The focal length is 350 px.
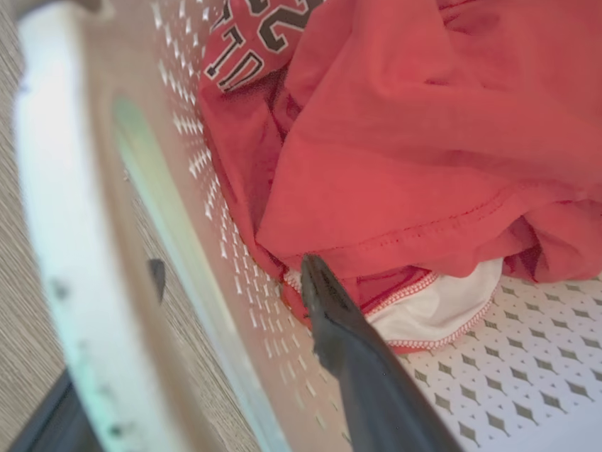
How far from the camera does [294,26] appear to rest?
13.1cm

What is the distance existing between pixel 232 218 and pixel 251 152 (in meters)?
0.030

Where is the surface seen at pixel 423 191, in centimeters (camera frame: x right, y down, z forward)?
(4.7, -1.3, 14.4)

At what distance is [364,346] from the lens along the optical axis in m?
0.076

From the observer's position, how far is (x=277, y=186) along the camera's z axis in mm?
134

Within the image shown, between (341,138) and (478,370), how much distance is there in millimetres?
125

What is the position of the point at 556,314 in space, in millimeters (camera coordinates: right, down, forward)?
(121, 42, 184)

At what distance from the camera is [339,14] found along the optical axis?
0.118m

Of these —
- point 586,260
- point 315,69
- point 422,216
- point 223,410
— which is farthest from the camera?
point 223,410

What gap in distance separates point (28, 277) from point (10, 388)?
81 millimetres

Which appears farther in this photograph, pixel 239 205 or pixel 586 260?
pixel 586 260

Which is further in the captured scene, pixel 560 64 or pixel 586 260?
pixel 586 260

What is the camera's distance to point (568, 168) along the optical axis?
14.3 centimetres

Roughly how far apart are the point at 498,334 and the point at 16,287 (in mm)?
264

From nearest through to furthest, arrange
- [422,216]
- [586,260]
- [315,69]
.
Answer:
[315,69]
[422,216]
[586,260]

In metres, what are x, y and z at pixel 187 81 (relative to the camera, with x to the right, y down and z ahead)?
(-0.041, -0.053, 0.121)

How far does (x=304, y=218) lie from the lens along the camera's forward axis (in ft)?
0.454

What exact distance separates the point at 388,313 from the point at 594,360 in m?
0.085

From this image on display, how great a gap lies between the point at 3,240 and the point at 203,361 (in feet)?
0.473

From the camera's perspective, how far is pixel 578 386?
0.508ft

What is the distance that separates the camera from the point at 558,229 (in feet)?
0.558

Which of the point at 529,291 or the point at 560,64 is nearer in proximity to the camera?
the point at 560,64

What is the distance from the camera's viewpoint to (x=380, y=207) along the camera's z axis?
0.467 feet
